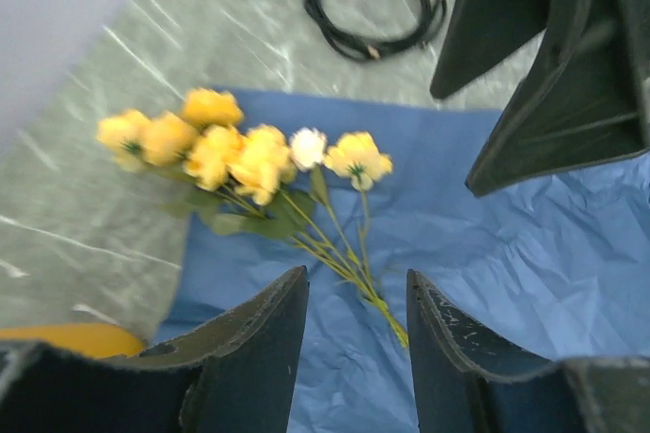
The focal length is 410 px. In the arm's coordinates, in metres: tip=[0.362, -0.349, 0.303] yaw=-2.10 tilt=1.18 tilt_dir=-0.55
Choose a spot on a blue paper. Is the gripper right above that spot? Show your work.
Blue paper: pixel (559, 256)
Spot straight below the gripper: (348, 326)
Offset right in the image ≈ 0.223 m
Offset up in the image ≈ 0.077 m
Image right, in the arm's axes = (cos(yaw), sin(yaw)) = (cos(-2.10), sin(-2.10)) = (-0.505, -0.863)
Image up, in the arm's axes = (-sin(yaw), cos(yaw)) = (0.863, -0.505)
Move = offset right * image right + offset up * image up = 0.223 * (-0.505, -0.863) + 0.077 * (0.863, -0.505) = (-0.046, -0.231) m
Goal = tip + move = (0.362, -0.349) + (-0.046, -0.231) = (0.316, -0.580) m
Length of the move = sqrt((-0.046)^2 + (-0.231)^2) = 0.236 m
Lined up (within 0.02 m)? 0.236 >= 0.02, so no
